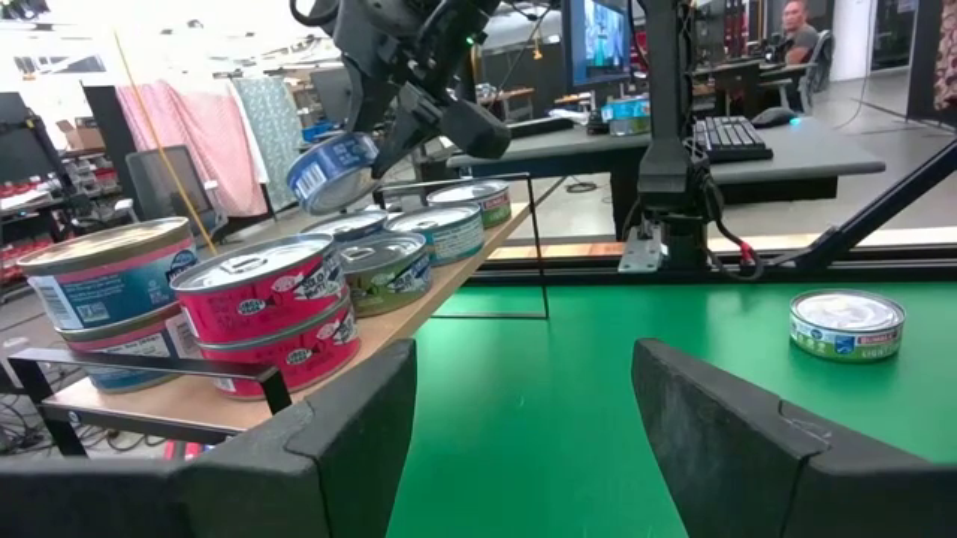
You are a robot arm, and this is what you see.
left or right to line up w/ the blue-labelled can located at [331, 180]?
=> Left
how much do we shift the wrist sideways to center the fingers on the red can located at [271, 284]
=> 4.4 inches to the left
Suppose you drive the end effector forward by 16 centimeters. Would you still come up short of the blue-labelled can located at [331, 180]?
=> Yes
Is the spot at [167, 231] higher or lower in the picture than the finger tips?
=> Higher
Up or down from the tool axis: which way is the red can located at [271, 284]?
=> Down
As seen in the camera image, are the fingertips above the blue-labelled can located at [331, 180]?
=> No
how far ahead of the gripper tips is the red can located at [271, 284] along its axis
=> Around 4.6 inches
